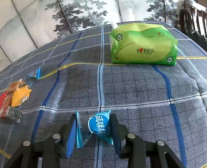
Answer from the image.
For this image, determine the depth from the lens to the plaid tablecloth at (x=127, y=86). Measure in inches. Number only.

5.8

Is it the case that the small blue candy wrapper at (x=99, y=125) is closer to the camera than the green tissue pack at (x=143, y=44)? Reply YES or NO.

YES.

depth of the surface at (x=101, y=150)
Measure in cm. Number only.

10.0

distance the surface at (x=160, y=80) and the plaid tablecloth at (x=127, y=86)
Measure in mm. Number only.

55

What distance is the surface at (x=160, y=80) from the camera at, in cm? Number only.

14.0

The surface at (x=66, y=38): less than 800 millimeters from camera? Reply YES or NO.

YES.

